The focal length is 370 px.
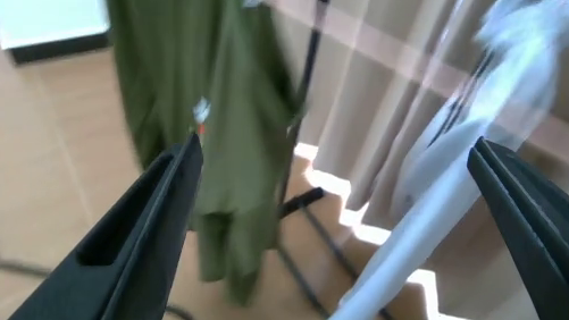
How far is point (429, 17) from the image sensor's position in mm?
745

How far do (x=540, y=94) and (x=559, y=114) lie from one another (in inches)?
16.18

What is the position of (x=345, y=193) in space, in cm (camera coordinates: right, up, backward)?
(22.3, -12.1, -131.9)

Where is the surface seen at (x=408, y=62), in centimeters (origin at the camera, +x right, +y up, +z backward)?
(28.6, 22.4, -83.6)

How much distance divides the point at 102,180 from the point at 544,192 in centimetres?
142.1

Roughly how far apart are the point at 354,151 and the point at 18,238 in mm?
1072

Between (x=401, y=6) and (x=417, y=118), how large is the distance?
0.872 ft

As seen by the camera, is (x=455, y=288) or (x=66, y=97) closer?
(x=455, y=288)

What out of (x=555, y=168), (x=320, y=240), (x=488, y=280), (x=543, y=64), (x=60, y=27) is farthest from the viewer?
(x=60, y=27)

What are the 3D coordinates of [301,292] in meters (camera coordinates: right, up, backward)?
(0.053, -0.398, -1.105)

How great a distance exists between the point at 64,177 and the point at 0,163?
0.229 metres

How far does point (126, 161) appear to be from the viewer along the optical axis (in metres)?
1.404

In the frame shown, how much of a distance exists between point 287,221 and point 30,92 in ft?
3.983

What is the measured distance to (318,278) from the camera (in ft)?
3.744

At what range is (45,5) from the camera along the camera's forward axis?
5.667 ft

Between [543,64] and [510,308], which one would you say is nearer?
[543,64]

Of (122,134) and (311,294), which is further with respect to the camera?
(122,134)

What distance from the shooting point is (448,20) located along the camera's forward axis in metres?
0.717

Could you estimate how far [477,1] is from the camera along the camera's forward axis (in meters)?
0.647

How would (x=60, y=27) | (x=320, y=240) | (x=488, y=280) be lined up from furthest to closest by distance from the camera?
(x=60, y=27)
(x=320, y=240)
(x=488, y=280)

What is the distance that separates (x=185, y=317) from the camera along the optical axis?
104.7cm

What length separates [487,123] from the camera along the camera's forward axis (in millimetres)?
351

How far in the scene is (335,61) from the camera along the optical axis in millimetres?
1068
